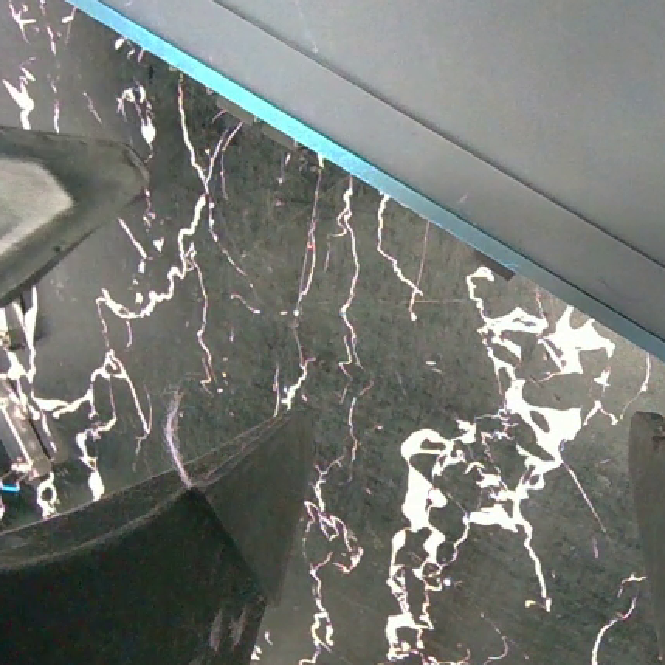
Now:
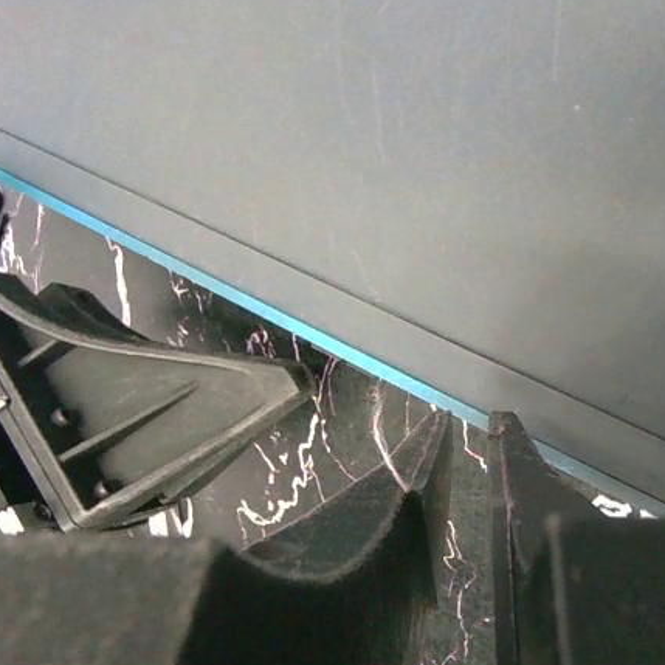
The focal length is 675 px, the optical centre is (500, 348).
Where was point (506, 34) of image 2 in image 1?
out of view
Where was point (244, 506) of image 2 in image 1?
[105, 295]
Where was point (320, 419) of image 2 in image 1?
[207, 202]
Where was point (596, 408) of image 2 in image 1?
[555, 202]
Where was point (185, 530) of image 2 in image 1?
[28, 323]
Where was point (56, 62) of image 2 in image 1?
out of view
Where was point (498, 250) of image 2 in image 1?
[473, 3]
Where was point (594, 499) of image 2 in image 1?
[531, 302]
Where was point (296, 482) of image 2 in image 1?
[173, 273]
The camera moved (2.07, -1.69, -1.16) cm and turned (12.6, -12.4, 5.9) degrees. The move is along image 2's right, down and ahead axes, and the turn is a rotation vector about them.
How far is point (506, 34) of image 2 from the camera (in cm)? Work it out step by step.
Match in image 1: out of view, so can't triangulate
Estimated depth ≈ 14.7 cm
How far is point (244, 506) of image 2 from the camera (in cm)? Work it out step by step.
Match in image 1: (105, 295)
Lens distortion: small
Corrected for the turn = (105, 295) rotated by (-12.6, 12.4, -5.9) degrees = (282, 473)
Disparity in x = 282 − 244 = 38 px
Pixels from centre = 282 − 500 = -218 px
Depth = (focal length × move right − pixels from centre × move ahead) ÷ disparity = (675 × 2.07 − (-218) × (-1.16)) ÷ 38 = (1397.25 − 252.88) ÷ 38 = 1144.37 ÷ 38 = 30.1 cm
